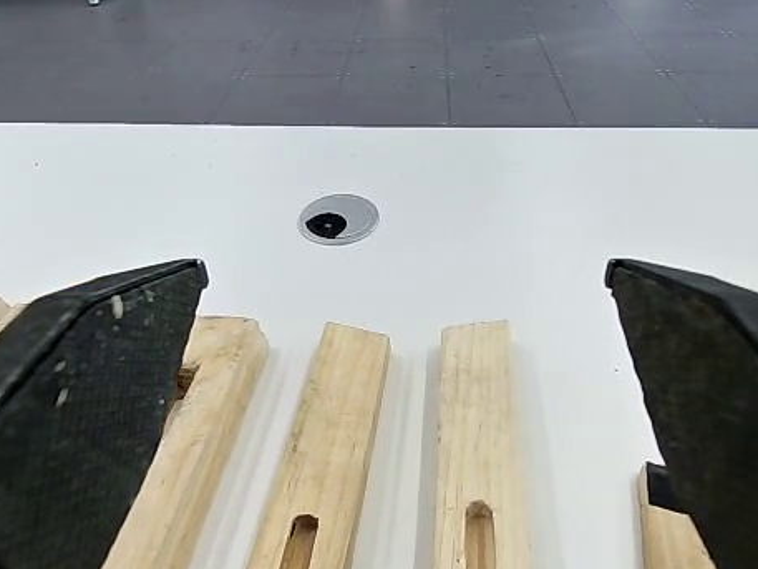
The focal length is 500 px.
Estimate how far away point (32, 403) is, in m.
0.060
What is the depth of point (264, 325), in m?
0.291
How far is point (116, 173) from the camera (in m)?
0.413
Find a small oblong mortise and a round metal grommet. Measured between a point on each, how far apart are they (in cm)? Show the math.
Small oblong mortise: at (296, 559), depth ≈ 18.2 cm
Round metal grommet: at (340, 219), depth ≈ 36.2 cm
Offset in the image plane ≈ 13.2 cm
Depth offset = 36.2 − 18.2 = 18.0 cm
Straight-line distance = √(offset in the image plane² + depth offset²) = √(13.2² + 18.0²) = 22.3 cm
